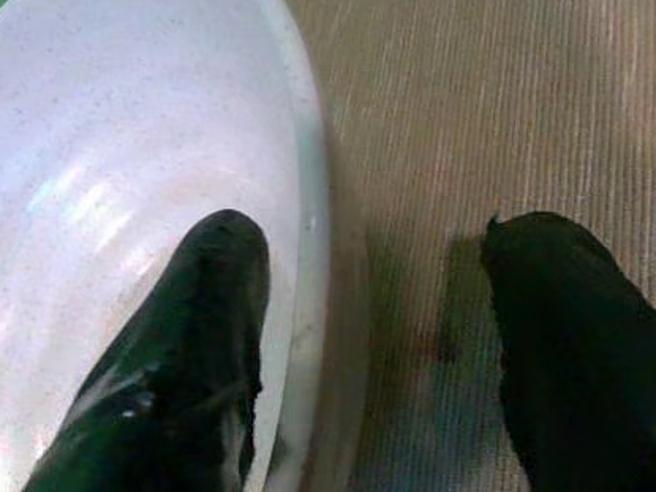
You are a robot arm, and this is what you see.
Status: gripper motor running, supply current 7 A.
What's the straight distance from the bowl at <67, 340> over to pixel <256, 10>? ~11.7 centimeters
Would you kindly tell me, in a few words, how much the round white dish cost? Sorry, I can't tell from a photo.
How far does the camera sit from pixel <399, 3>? ~14.8 centimeters
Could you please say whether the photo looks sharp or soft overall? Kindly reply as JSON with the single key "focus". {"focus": "soft"}
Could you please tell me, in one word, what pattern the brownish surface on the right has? Striped
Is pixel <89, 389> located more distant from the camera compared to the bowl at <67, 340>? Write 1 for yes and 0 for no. 0
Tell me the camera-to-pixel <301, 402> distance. ~7.2 centimeters
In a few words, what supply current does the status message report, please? It reports 7 A.
